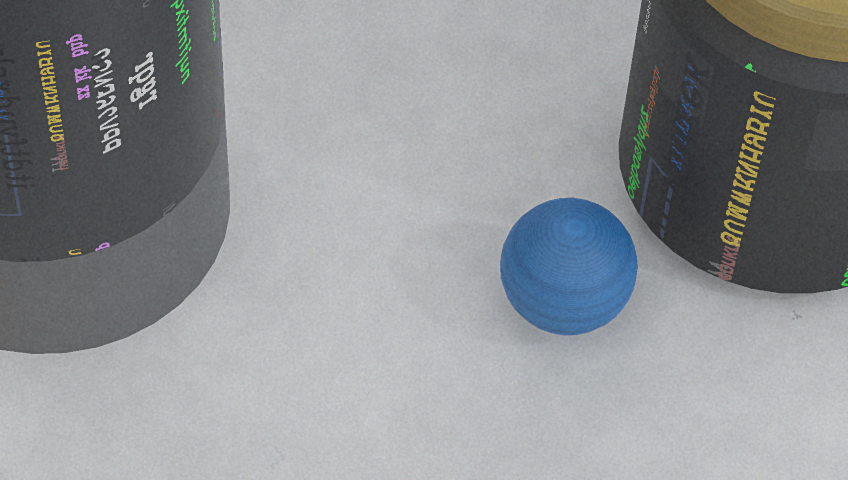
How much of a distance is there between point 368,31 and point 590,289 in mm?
115

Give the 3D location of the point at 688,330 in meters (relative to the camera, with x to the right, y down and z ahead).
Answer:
(0.065, 0.022, 0.599)

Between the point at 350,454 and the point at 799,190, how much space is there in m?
0.122

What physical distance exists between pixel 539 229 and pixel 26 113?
13.1 cm

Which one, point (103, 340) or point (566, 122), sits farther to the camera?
point (566, 122)

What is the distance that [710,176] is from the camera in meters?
0.573

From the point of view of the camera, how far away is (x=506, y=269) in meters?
0.582

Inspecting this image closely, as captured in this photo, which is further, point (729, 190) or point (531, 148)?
point (531, 148)

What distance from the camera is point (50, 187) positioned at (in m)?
0.534

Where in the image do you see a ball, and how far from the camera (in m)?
(568, 266), 0.572 m

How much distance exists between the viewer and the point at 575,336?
1.959 ft

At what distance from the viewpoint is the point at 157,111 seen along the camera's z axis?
53.3 cm

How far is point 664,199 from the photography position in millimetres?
594

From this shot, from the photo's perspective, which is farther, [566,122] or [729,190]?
[566,122]

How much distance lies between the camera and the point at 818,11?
0.520m

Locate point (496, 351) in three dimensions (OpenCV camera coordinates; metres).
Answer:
(0.018, 0.027, 0.594)

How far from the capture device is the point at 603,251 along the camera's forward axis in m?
0.574

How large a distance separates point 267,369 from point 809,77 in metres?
0.150
